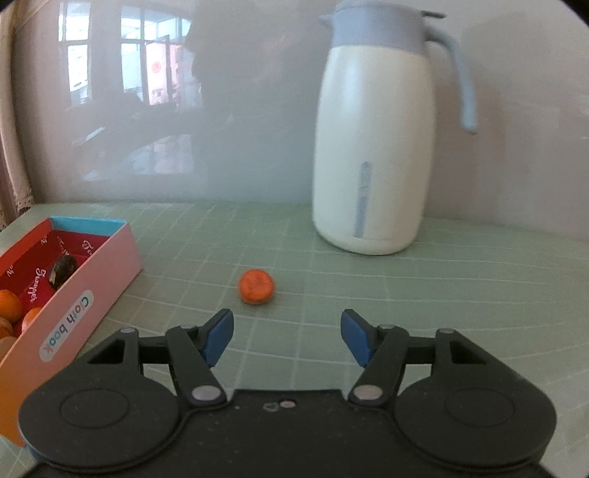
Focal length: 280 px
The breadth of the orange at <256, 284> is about 3.0 cm.
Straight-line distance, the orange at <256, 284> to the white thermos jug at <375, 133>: 16.6 cm.
